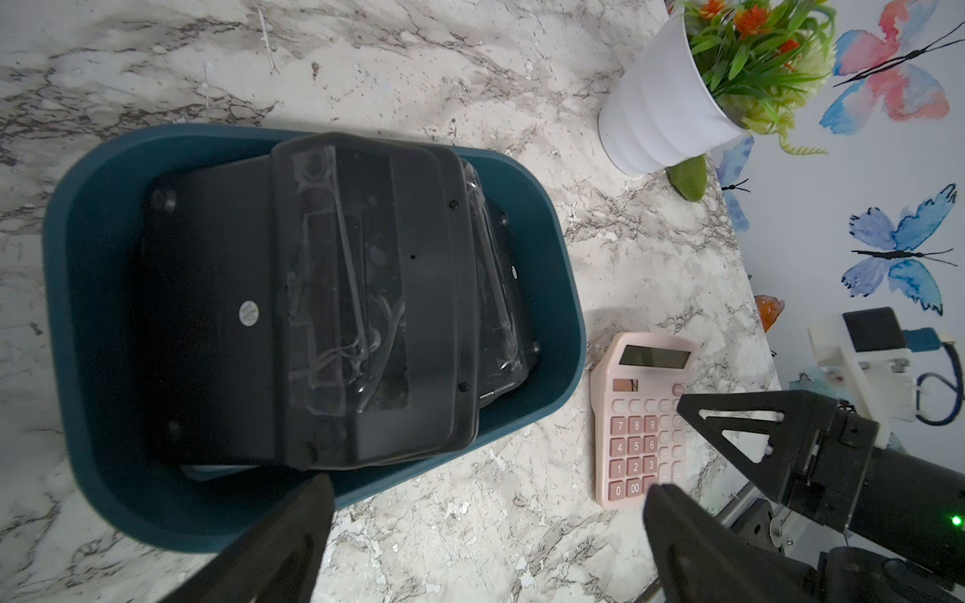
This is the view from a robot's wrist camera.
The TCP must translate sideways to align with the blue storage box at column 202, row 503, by 0.124 m to the left.
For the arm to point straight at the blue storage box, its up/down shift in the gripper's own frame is 0.050 m down.
